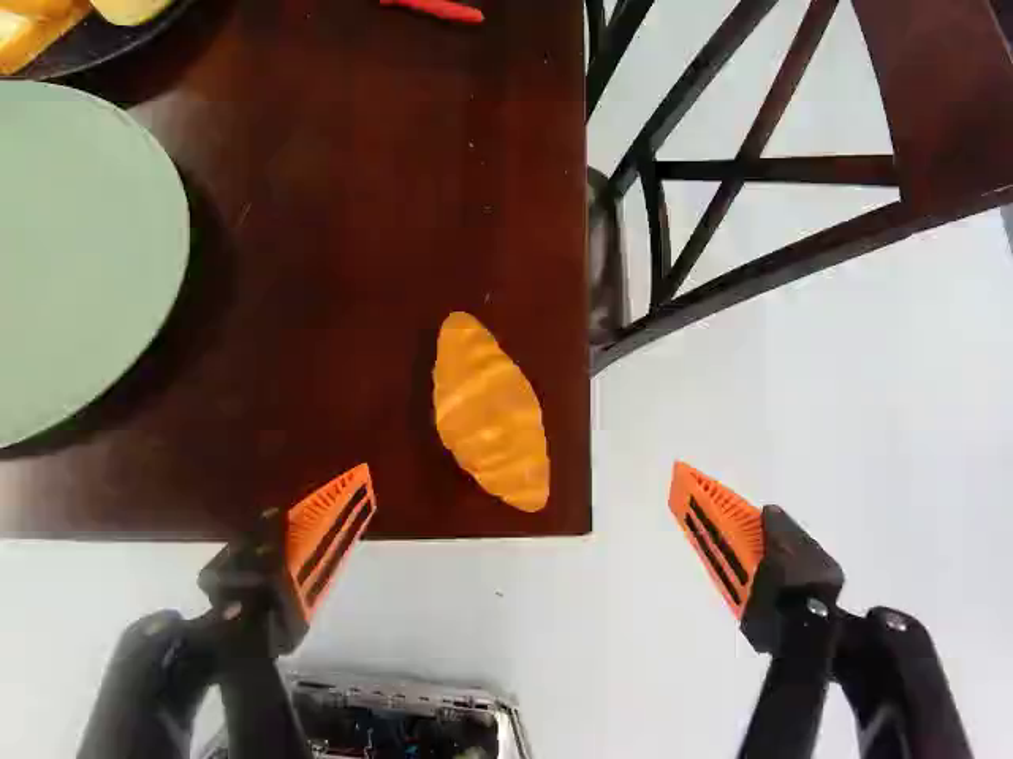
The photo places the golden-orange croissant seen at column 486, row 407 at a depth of 229 mm.
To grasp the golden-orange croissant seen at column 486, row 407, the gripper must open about 66 mm.
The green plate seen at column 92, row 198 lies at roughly 238 mm from the camera.
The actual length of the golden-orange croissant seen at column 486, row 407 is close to 120 mm.
